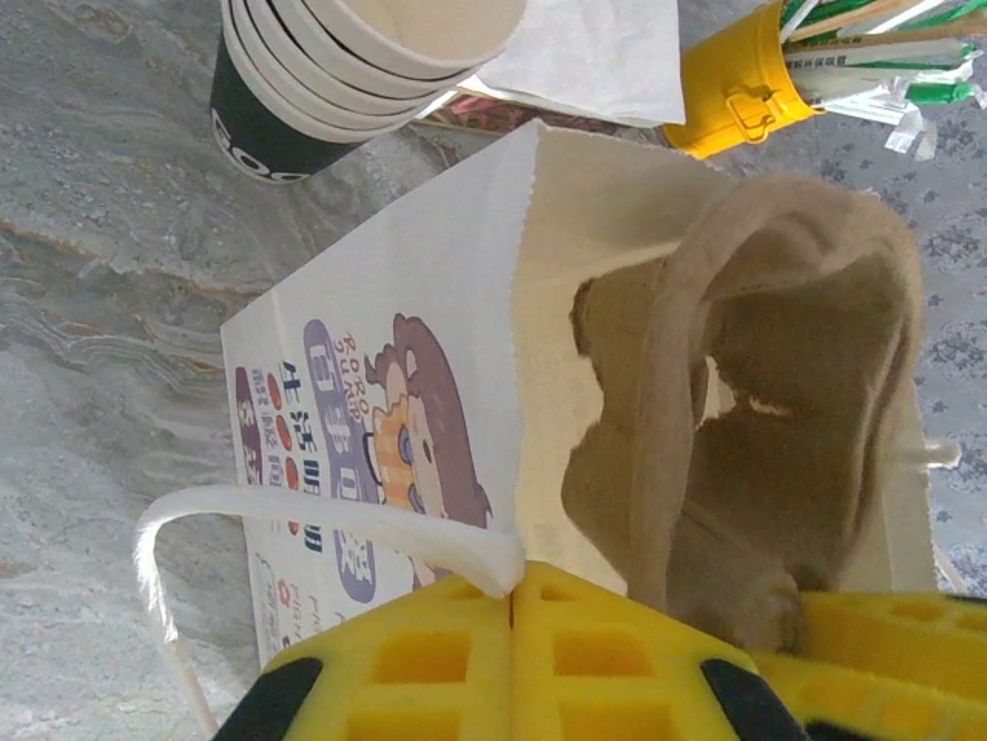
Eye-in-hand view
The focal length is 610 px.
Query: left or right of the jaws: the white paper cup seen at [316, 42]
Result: left
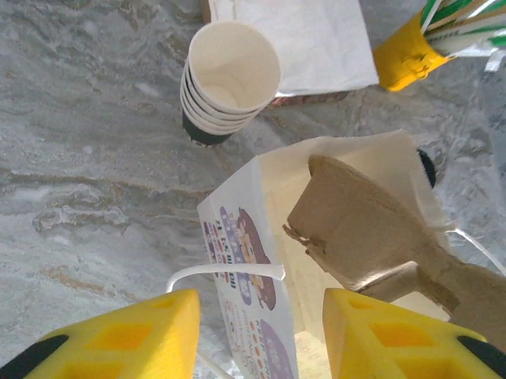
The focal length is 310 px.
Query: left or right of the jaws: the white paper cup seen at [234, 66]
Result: left
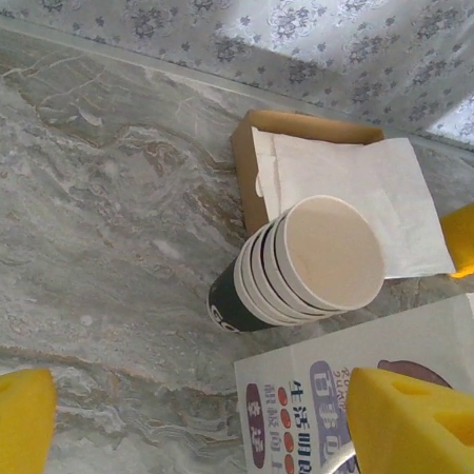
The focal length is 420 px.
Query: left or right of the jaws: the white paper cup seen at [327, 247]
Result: right
